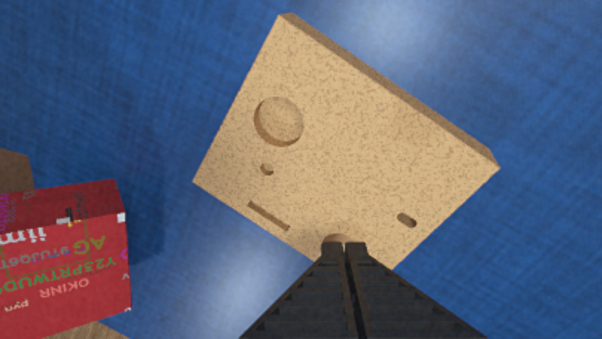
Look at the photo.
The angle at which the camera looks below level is 60°.
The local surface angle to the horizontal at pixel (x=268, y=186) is 0°.
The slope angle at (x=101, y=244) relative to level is 46°.
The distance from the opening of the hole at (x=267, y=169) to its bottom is 4 mm.
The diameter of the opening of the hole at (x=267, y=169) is 6 mm.
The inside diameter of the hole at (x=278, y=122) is 21 mm.
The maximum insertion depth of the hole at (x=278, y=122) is 7 mm.
